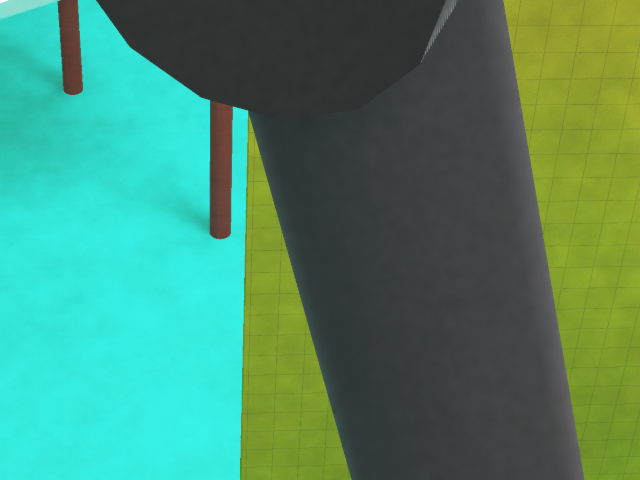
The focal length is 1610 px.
What's the depth to the spot at pixel [376, 86]?
approx. 40.5 cm

Could you estimate how far the spot at pixel [281, 266] is from the camera?
approx. 113.1 cm

Is the spot at pixel [334, 100] less than 19 cm out from the lens? Answer yes or no.
no

Check if the spot at pixel [510, 422] is closer to camera than the spot at pixel [335, 24]. Answer yes or no.
no

Along the viewing direction, how far away is the spot at pixel [634, 303]?
approx. 118.2 cm

Looking at this photo, what's the depth of the spot at pixel [123, 275]?
approx. 201.6 cm

